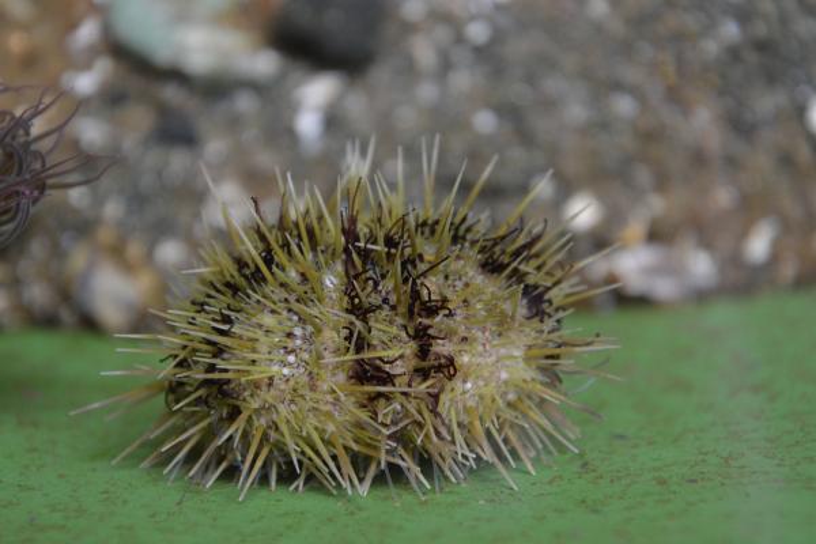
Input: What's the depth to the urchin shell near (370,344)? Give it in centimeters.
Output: about 18.2 cm
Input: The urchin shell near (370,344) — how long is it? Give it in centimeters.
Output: about 6.7 cm
